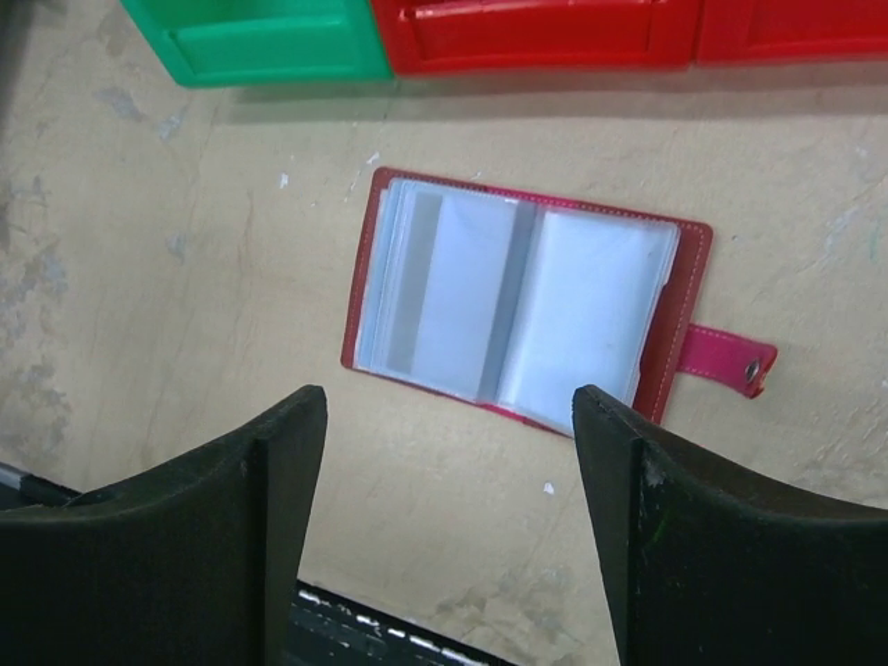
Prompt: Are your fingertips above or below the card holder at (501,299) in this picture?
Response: below

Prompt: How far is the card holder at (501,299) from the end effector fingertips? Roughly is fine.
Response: about 11 cm

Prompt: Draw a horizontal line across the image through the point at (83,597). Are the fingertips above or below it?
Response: above

